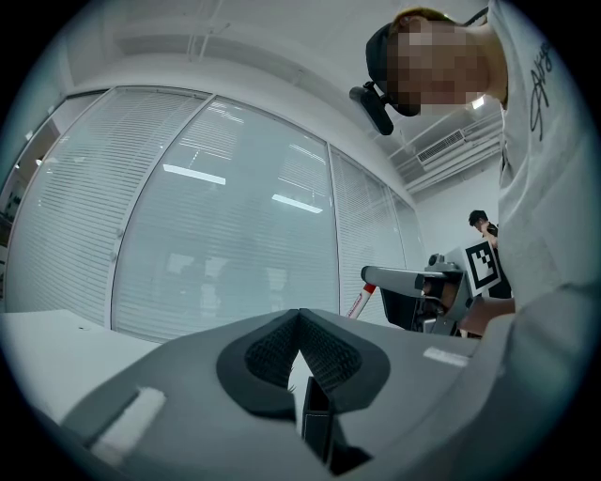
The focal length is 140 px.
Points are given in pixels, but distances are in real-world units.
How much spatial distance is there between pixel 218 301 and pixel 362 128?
294.9 cm

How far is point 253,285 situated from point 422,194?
339.7 centimetres

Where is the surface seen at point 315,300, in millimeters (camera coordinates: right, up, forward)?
(76, -315, 706)

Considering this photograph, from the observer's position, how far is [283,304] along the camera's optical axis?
0.614 metres

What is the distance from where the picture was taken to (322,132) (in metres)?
1.231

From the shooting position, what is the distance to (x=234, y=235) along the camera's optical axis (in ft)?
1.925

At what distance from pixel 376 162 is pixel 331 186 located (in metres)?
1.346

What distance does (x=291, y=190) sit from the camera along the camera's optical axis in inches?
32.21

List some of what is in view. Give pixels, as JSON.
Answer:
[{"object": "pen", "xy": [356, 303]}]

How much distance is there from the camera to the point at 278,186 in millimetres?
776

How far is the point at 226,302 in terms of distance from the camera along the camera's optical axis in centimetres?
50.1

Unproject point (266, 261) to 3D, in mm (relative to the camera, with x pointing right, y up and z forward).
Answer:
(-160, -98, 631)

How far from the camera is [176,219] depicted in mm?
469

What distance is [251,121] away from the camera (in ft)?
2.663

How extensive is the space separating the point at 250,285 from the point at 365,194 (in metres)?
1.287

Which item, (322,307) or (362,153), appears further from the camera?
(362,153)

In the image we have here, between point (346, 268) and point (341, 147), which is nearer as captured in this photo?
point (346, 268)

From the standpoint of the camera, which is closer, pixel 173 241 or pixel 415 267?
pixel 173 241
